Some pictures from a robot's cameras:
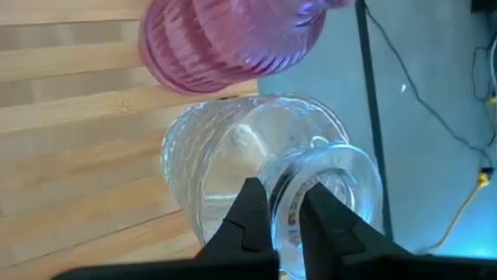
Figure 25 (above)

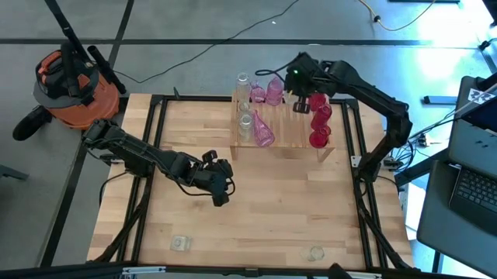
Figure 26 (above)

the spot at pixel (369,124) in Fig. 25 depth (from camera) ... 176 cm
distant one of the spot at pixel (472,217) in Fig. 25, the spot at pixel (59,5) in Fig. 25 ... the spot at pixel (472,217) in Fig. 25
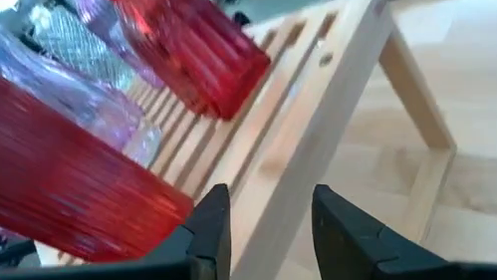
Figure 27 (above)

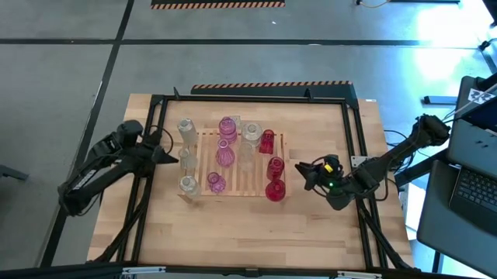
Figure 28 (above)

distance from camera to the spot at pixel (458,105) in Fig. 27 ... 30 cm
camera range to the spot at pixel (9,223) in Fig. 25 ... 30 cm
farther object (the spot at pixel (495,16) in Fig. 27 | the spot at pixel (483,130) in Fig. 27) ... the spot at pixel (495,16) in Fig. 27
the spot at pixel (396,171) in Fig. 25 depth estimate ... 188 cm
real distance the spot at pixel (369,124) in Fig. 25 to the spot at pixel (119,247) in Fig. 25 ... 163 cm
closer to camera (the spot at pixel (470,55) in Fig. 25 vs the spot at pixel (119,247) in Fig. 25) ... the spot at pixel (119,247) in Fig. 25
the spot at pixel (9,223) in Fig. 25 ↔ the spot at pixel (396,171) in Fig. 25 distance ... 191 cm
